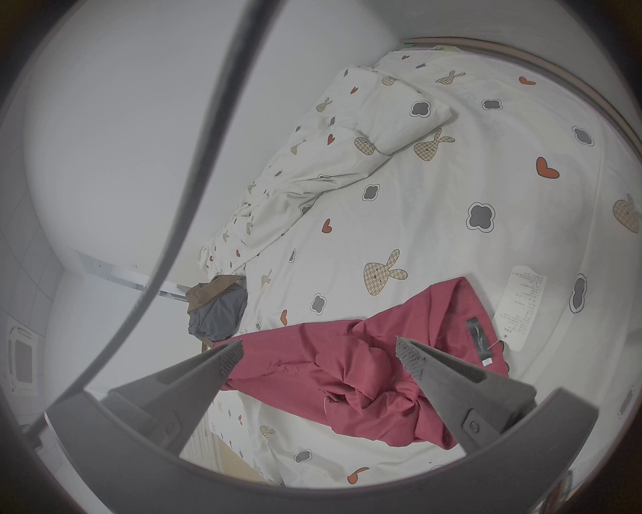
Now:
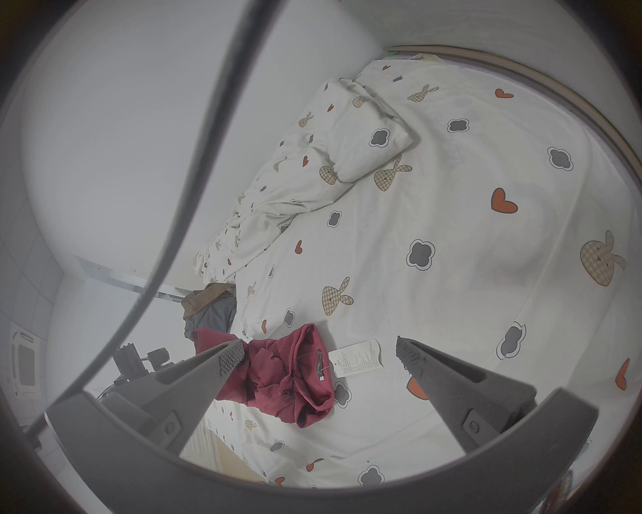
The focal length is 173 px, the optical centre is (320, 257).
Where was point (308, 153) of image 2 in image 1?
[333, 131]
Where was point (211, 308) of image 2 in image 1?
[218, 300]
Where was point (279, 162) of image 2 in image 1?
[297, 145]
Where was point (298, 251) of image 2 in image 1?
[326, 230]
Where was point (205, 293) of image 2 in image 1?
[212, 285]
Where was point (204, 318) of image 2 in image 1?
[211, 312]
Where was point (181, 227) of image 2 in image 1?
[185, 219]
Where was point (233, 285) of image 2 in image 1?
[242, 277]
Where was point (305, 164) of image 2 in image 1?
[331, 141]
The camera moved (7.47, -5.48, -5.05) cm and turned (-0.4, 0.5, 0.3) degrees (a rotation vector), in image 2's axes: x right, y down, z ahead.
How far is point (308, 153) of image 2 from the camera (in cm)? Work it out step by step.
In image 1: (333, 131)
Lens distortion: too large to triangulate
Estimated depth ≈ 51.0 cm
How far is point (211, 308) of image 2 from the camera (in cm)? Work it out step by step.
In image 1: (218, 300)
Lens distortion: too large to triangulate
Estimated depth ≈ 71.3 cm
